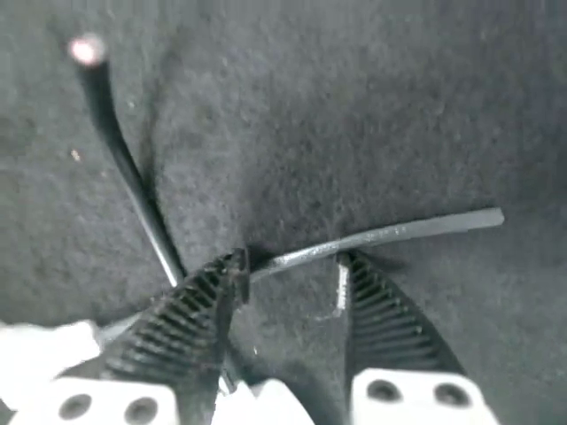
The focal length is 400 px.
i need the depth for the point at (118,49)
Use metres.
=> It's 0.101 metres away.
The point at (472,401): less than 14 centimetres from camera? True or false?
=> True
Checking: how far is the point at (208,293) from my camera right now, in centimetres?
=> I'd say 10.5 centimetres.
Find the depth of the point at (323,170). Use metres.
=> Roughly 0.108 metres from the viewpoint.
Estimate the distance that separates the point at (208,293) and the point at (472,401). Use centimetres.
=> About 6.3 centimetres apart.
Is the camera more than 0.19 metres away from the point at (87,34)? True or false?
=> False
